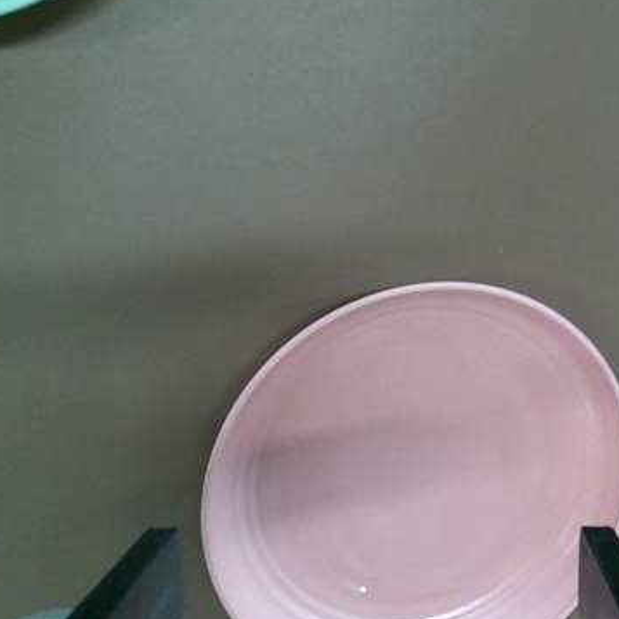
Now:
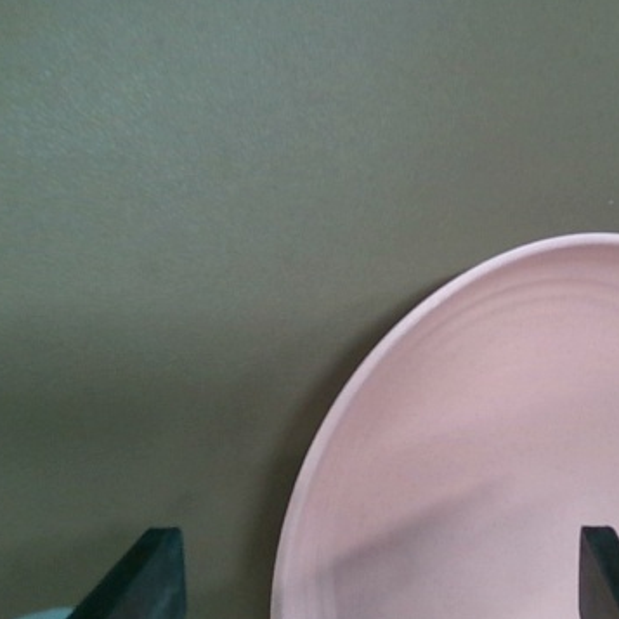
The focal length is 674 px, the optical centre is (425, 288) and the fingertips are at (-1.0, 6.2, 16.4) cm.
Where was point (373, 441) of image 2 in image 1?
[306, 377]
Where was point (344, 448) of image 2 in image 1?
[283, 376]
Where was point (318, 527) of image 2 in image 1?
[251, 426]
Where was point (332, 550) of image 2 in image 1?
[261, 440]
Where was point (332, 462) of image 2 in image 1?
[272, 382]
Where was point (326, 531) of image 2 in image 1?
[258, 429]
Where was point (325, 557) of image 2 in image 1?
[255, 445]
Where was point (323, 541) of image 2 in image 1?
[254, 436]
